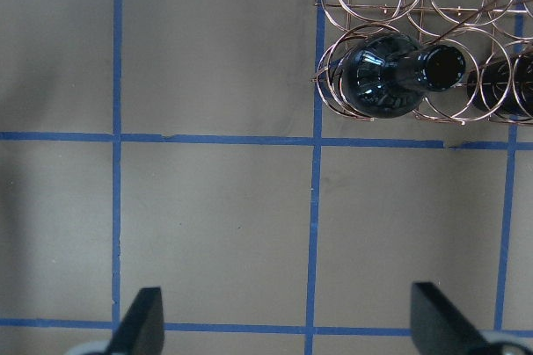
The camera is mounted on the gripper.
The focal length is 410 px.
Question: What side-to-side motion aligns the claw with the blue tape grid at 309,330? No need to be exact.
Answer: In the left-right direction, the blue tape grid at 309,330 is displaced from the claw by 6cm right.

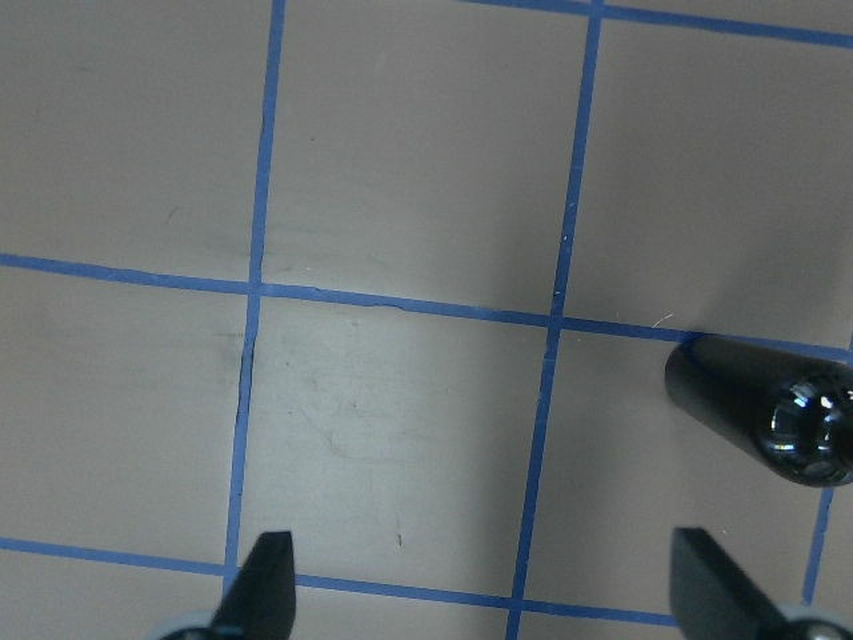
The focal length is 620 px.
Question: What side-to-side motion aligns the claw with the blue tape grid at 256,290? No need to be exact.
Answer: In the left-right direction, the blue tape grid at 256,290 is displaced from the claw by 15cm left.

